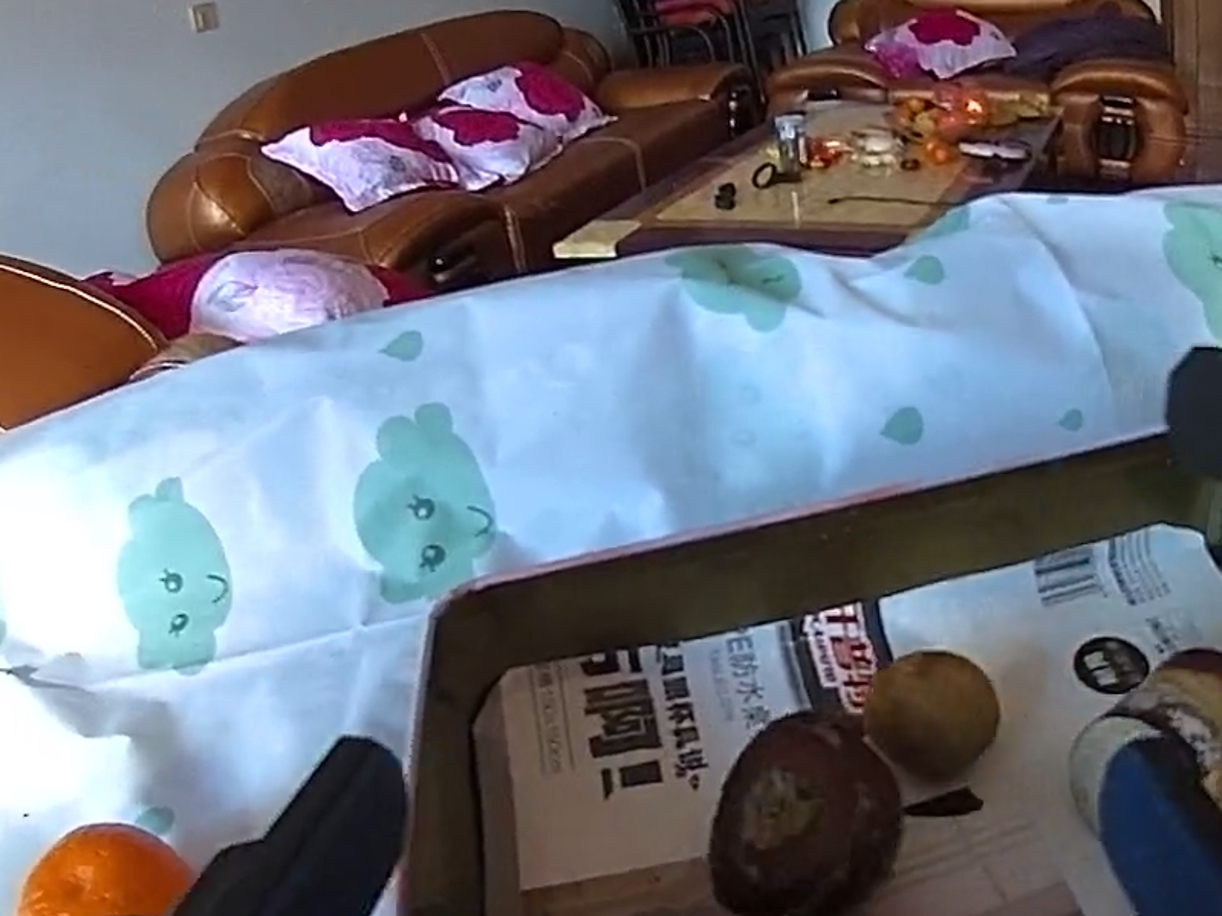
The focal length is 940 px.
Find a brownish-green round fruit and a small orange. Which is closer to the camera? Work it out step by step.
Brownish-green round fruit: at (932, 705), depth ≈ 18.0 cm
Small orange: at (107, 872), depth ≈ 14.7 cm
Depths: 14.7 < 18.0
Closer: small orange
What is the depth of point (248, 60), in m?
2.362
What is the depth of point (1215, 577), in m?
0.227
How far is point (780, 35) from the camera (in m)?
3.883
